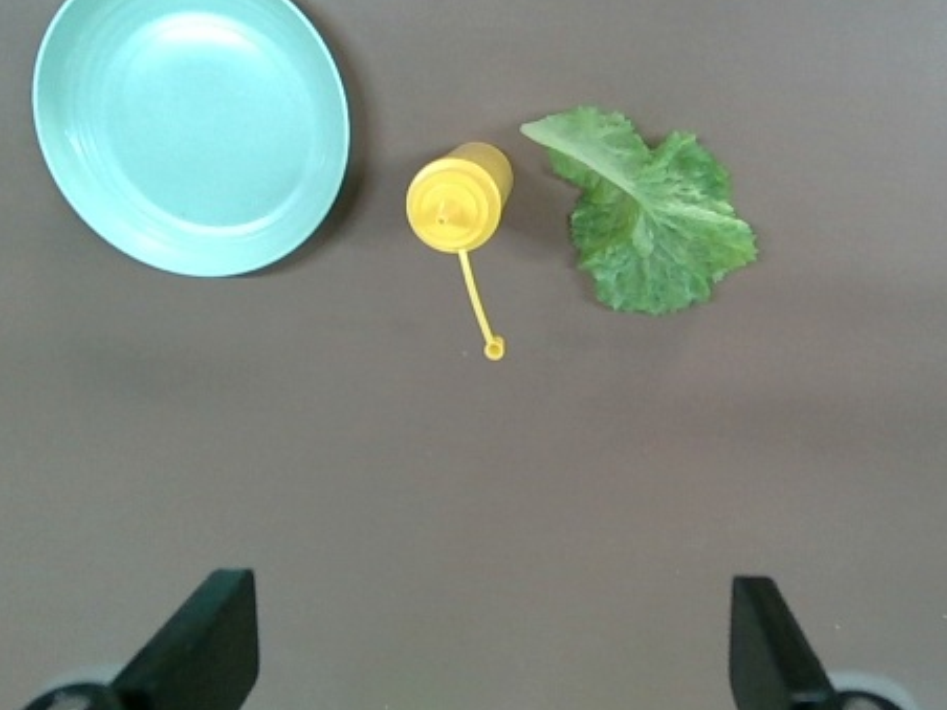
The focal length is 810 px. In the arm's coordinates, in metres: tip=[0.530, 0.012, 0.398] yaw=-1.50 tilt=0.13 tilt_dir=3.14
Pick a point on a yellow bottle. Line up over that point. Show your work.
Yellow bottle: pixel (457, 191)
Where the gripper would land: (537, 245)
Offset right in the image ≈ -0.034 m
Offset up in the image ≈ 0.055 m
Image right, in the arm's axes = (cos(yaw), sin(yaw)) = (cos(-1.50), sin(-1.50)) = (0.071, -0.997)
Image up, in the arm's axes = (-sin(yaw), cos(yaw)) = (0.997, 0.071)
Move = offset right × image right + offset up × image up = -0.034 × (0.071, -0.997) + 0.055 × (0.997, 0.071) = (0.052, 0.038) m
Goal = tip + move = (0.530, 0.012) + (0.052, 0.038) = (0.582, 0.050) m
Distance to move = √(0.052² + 0.038²) = 0.064 m
Lined up to begin with (within 0.02 m)? 0.064 ≥ 0.02, so no
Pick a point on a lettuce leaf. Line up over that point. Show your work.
Lettuce leaf: pixel (658, 231)
Where the gripper would land: (537, 245)
Offset right in the image ≈ 0.080 m
Offset up in the image ≈ 0.012 m
Image right, in the arm's axes = (cos(yaw), sin(yaw)) = (cos(-1.50), sin(-1.50)) = (0.071, -0.997)
Image up, in the arm's axes = (-sin(yaw), cos(yaw)) = (0.997, 0.071)
Move = offset right × image right + offset up × image up = 0.080 × (0.071, -0.997) + 0.012 × (0.997, 0.071) = (0.018, -0.079) m
Goal = tip + move = (0.530, 0.012) + (0.018, -0.079) = (0.548, -0.067) m
Distance to move = √(0.018² + (-0.079)²) = 0.081 m
Lined up to begin with (within 0.02 m)? 0.081 ≥ 0.02, so no
